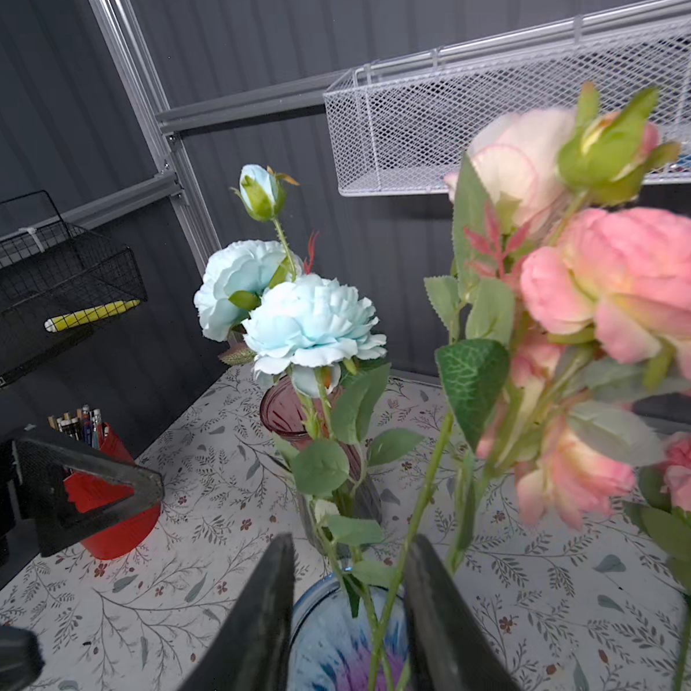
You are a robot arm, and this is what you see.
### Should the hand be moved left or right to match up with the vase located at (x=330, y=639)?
Left

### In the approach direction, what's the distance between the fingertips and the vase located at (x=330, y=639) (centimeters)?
About 7.7 cm

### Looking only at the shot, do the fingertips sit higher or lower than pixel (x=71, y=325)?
Lower

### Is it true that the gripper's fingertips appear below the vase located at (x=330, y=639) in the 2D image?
No

